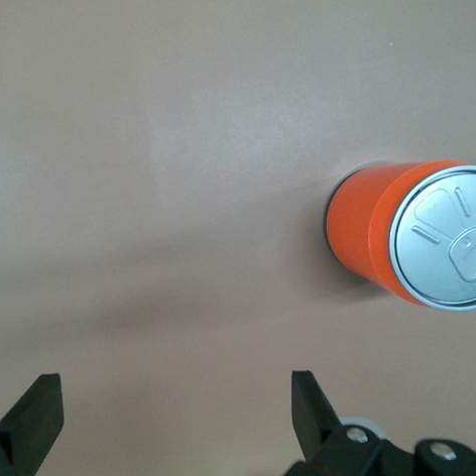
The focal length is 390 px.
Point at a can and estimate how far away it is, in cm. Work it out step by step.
Location: (428, 229)
Edges: (425, 162), (425, 305)
Size in pixels = 305 - 162 = 143 px
True size ≈ 16.5 cm
Depth = focal length · true size / size in pixels = 390 · 16.5 / 143 = 45.0 cm
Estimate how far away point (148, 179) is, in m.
0.624
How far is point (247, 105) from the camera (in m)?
0.607
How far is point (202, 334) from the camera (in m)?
0.661
